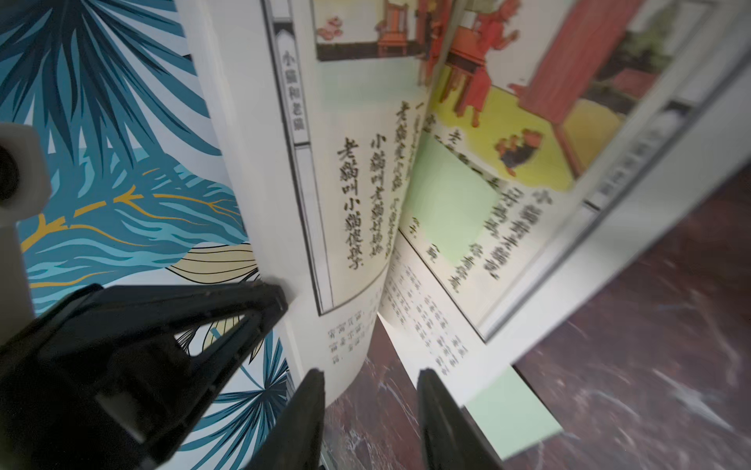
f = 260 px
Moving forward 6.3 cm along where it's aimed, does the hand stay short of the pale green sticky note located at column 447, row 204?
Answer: Yes
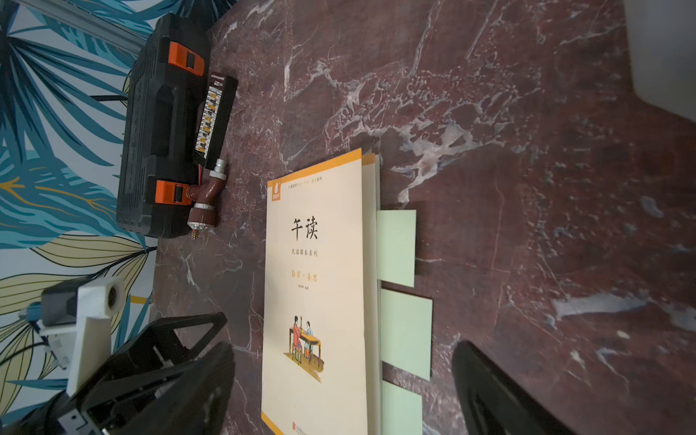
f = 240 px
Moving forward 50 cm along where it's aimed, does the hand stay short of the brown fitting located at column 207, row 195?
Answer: No
